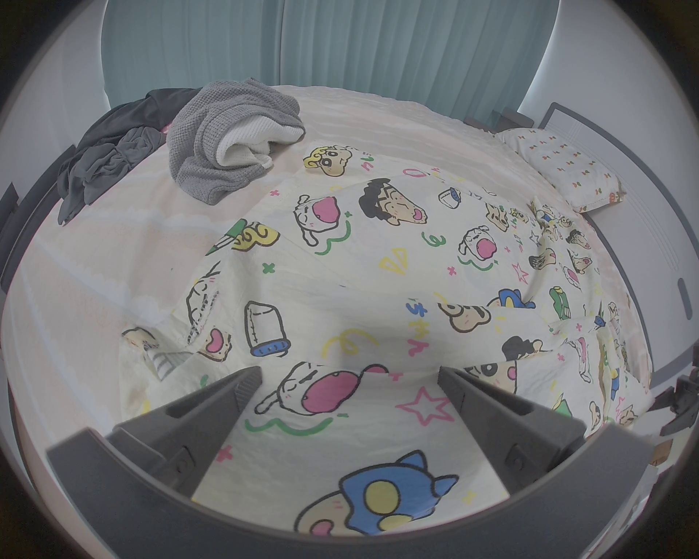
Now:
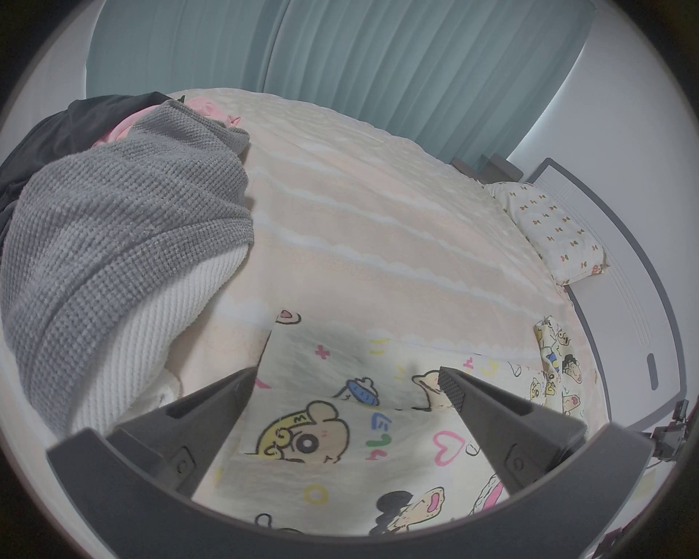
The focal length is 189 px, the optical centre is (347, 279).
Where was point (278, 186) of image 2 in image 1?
[313, 121]
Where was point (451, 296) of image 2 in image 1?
[430, 159]
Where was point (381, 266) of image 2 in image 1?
[377, 144]
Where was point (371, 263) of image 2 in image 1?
[371, 142]
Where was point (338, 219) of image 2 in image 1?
[350, 130]
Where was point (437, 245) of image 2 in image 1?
[423, 143]
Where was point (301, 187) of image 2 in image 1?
[327, 121]
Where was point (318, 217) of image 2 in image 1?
[338, 129]
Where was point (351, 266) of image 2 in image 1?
[358, 142]
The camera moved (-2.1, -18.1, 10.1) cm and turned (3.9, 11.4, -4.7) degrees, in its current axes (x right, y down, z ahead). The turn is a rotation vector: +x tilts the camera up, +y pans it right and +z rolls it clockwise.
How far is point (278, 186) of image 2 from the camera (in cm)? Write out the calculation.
Match in image 1: (313, 121)
Lens distortion: too large to triangulate
Estimated depth ≈ 19.2 cm
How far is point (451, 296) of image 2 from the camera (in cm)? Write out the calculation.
Match in image 1: (430, 159)
Lens distortion: too large to triangulate
Estimated depth ≈ 18.6 cm
